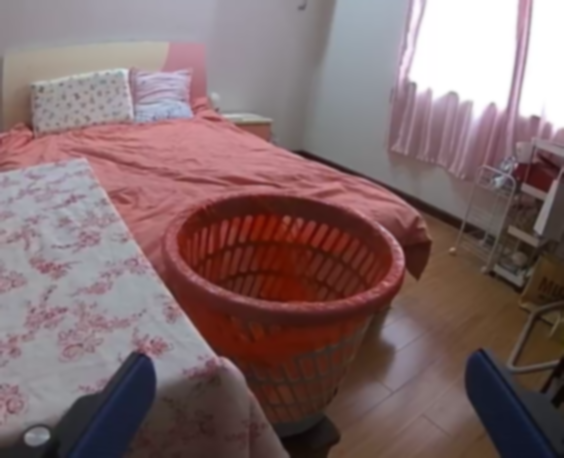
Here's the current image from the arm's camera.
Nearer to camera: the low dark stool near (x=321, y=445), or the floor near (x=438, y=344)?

The low dark stool

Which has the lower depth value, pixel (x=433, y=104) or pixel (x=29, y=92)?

Pixel (x=29, y=92)

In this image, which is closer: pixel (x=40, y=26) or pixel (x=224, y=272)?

Pixel (x=224, y=272)

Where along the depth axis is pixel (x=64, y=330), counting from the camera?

Around 0.24 m

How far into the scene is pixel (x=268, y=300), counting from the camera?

Around 0.61 m

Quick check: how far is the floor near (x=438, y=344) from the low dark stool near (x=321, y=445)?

Around 1.03 m

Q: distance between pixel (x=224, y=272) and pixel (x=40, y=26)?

Around 2.44 m

